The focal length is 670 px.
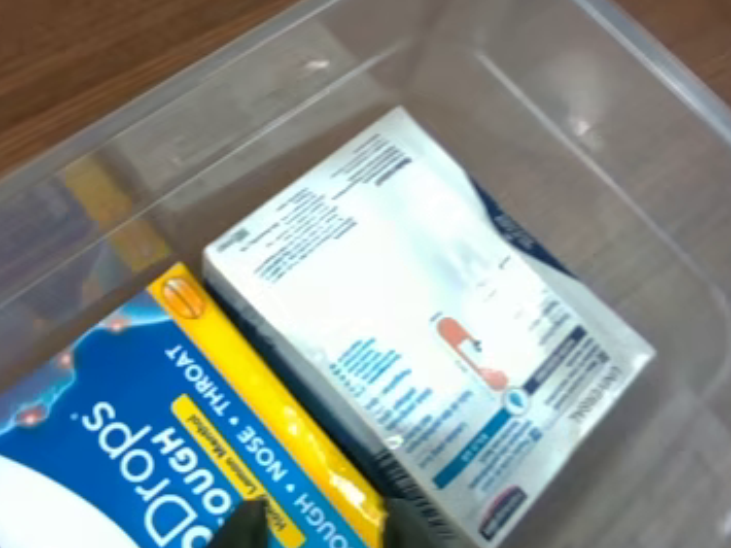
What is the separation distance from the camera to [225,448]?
0.158 m

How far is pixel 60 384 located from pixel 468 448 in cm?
10.3

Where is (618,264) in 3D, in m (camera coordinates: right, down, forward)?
(0.095, -0.003, 0.255)

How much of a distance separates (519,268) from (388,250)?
0.041 meters

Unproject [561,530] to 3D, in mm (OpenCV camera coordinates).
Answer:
(63, 83, 216)

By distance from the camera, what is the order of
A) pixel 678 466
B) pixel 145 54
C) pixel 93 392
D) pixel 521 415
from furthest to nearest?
pixel 145 54
pixel 678 466
pixel 521 415
pixel 93 392

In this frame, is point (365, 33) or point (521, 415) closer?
point (521, 415)

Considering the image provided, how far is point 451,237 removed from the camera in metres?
0.191

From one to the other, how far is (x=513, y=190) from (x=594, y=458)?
0.332 feet

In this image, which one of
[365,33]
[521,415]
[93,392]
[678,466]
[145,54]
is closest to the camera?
[93,392]

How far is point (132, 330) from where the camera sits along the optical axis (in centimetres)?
16.5

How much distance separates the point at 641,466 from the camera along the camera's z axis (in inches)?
9.00

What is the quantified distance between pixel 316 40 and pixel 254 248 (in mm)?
124

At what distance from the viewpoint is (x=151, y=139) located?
0.239 metres

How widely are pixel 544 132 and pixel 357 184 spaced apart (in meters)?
0.115

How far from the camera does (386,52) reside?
0.272 m

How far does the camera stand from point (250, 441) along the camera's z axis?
160 mm

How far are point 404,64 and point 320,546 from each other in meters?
0.189

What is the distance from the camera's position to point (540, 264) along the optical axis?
0.198 meters

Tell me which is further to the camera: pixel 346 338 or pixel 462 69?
pixel 462 69

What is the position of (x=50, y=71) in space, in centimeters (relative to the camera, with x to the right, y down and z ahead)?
(-11.6, -7.5, 24.2)

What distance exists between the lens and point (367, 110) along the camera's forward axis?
26.0 centimetres
